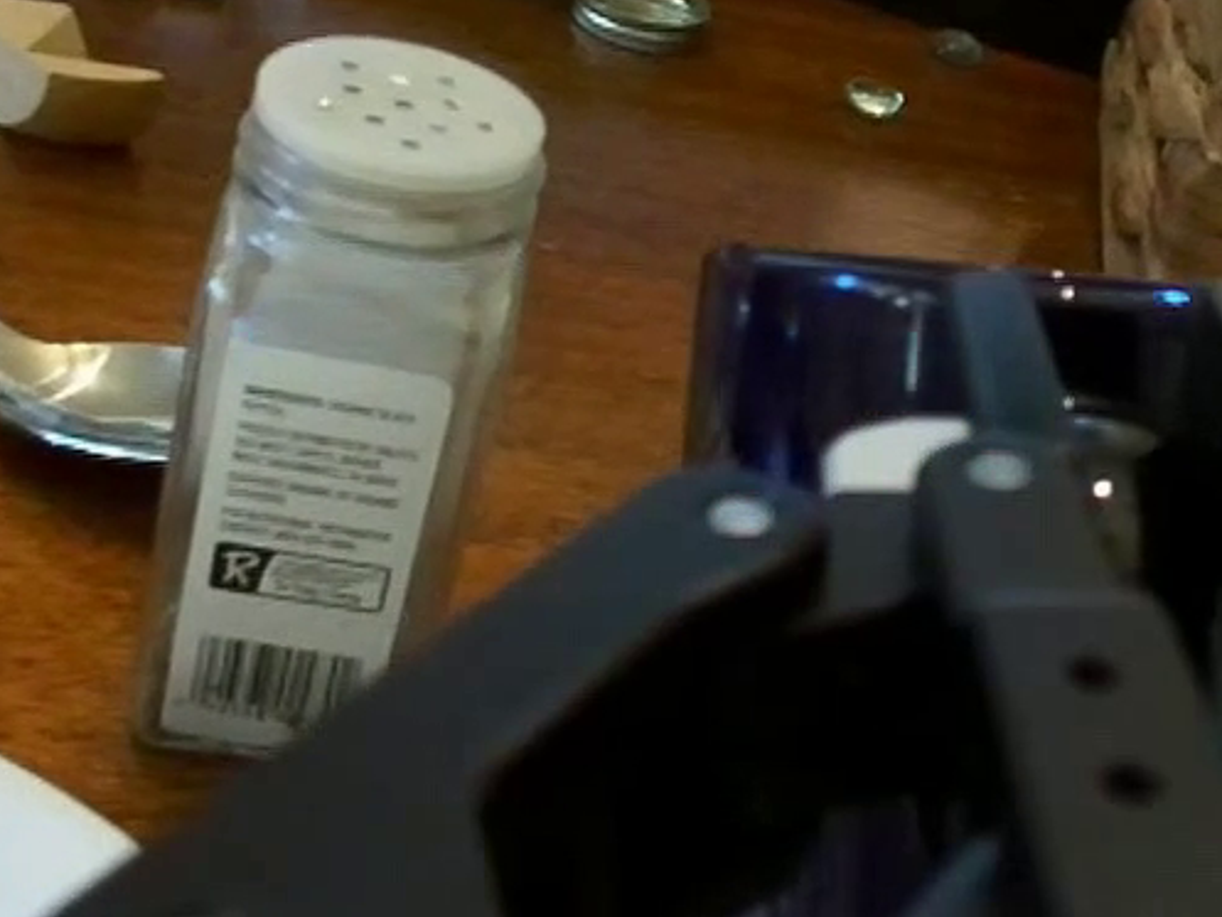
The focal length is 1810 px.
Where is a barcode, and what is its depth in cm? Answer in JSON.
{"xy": [274, 682], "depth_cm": 26.6}
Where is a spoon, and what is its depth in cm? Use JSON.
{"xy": [87, 394], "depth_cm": 32.1}
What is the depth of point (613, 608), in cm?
10.9
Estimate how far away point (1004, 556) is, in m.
0.12
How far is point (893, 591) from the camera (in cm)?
12.2
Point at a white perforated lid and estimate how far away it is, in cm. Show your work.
Position in the image: (382, 111)
Edge pixels: (256, 81), (540, 152)
Size in the image = √((540 − 256)² + (152 − 81)²) = 293 px
Actual size ≈ 3.9 cm
Distance = focal length × actual size ÷ size in the image = 1810 × 3.9 ÷ 293 = 24.1 cm
